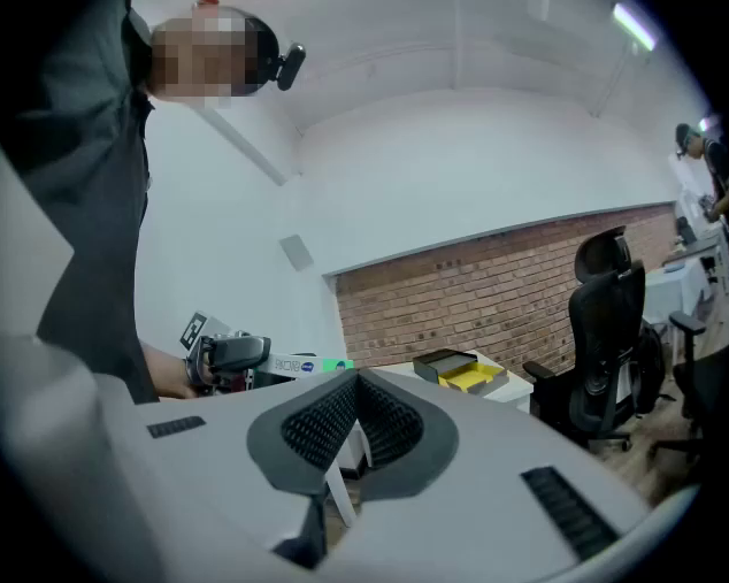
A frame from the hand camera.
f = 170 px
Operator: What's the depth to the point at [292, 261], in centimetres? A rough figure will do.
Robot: 105 centimetres
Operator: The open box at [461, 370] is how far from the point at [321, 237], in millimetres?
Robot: 1123 millimetres
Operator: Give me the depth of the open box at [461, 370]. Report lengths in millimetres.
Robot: 632 millimetres
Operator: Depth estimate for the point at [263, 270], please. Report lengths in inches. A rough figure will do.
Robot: 32 inches
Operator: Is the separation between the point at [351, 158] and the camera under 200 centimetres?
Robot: yes
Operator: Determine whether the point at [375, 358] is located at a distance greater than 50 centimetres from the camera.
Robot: yes
